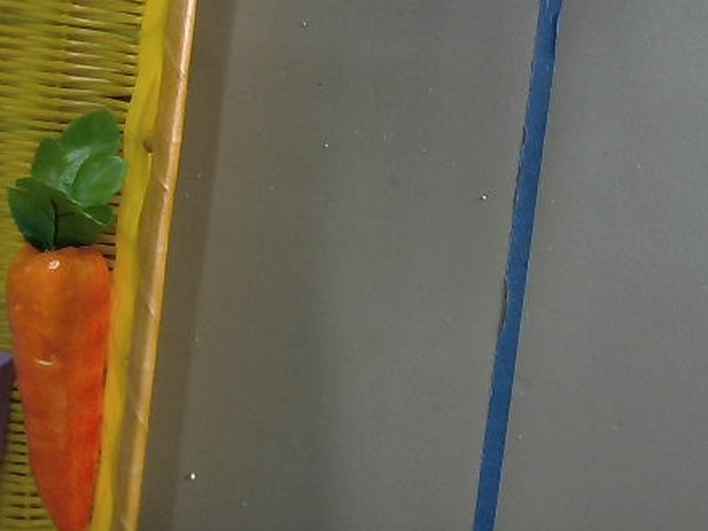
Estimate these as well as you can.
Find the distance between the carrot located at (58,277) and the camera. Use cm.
30.8 centimetres.

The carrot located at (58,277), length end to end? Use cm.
16.2 centimetres.

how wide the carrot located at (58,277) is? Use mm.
40 millimetres.

